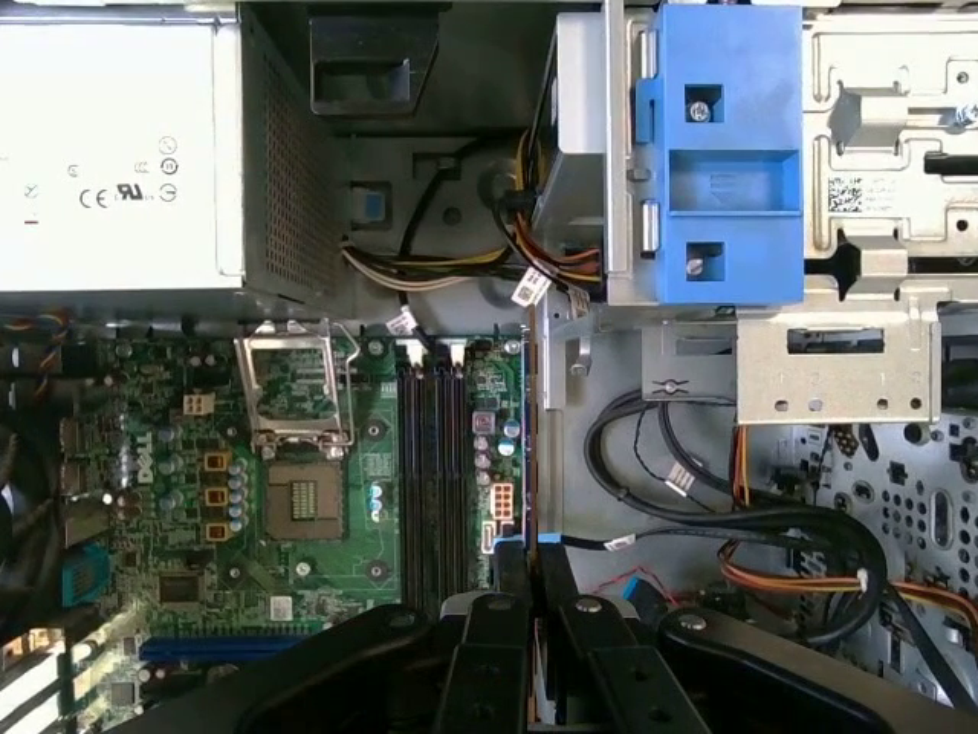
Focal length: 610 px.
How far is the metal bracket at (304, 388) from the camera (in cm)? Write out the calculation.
Actual span ≈ 5.2 cm
Opposite edges: (244, 390), (349, 388)
Span in the image = sqrt((349 - 244)^2 + (390 - 388)^2) = 105 px
Distance from the camera = focal length * actual span / span in the image = 610 * 5.2 / 105 = 30.2 cm
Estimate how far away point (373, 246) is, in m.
0.327
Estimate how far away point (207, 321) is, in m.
0.324
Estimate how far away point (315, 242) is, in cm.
25.4
